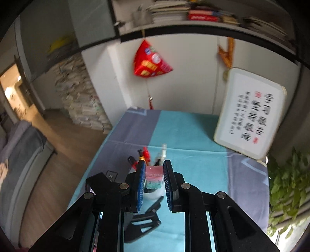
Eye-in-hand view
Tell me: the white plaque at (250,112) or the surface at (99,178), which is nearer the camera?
The surface at (99,178)
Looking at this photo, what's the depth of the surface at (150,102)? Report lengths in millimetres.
619 mm
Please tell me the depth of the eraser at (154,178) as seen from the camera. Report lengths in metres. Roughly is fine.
0.12 m
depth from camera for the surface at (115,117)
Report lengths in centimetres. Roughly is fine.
89 cm
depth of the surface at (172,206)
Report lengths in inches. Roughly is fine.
3 in
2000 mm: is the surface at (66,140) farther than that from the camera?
Nope
